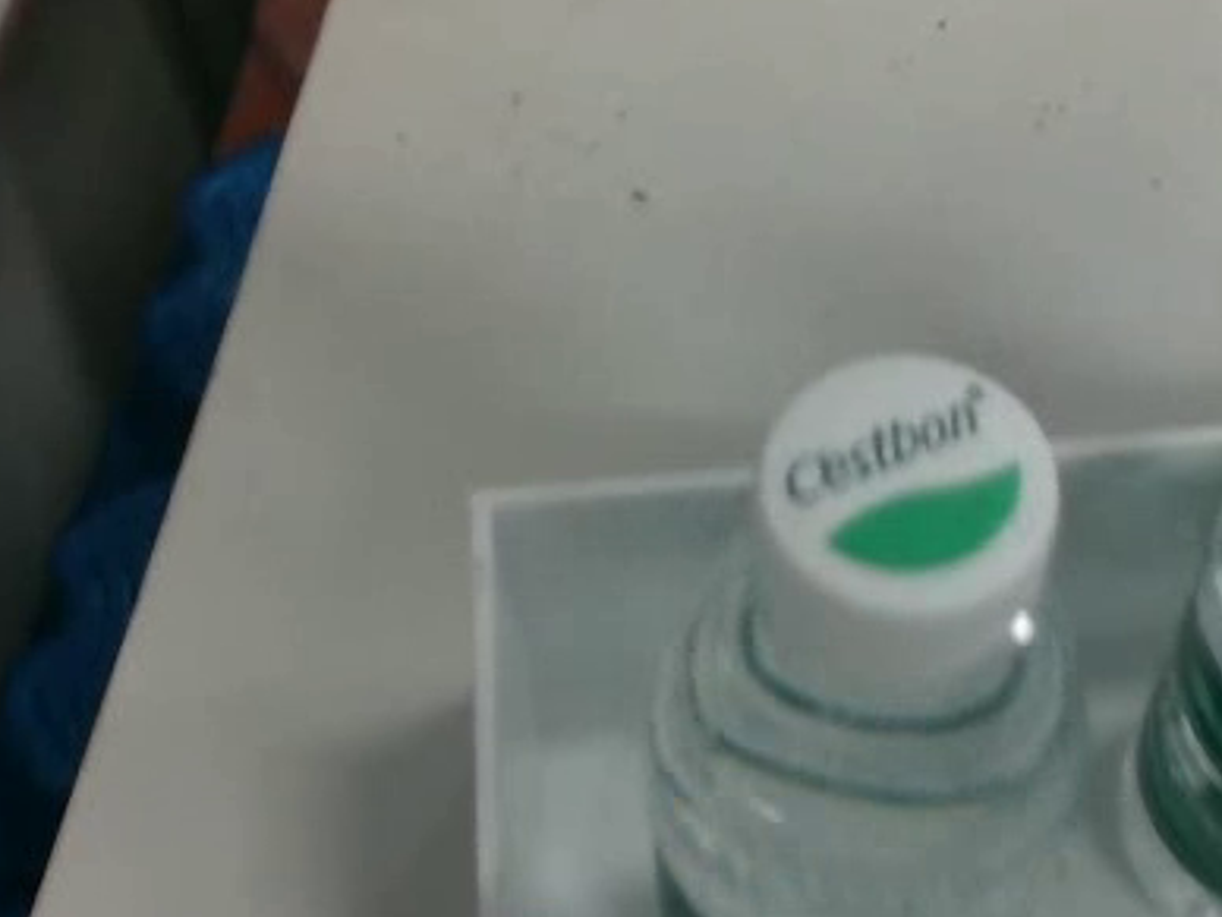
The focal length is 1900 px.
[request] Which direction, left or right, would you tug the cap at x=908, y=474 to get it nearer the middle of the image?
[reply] left
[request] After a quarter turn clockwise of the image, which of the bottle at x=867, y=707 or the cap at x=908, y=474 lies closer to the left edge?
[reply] the bottle
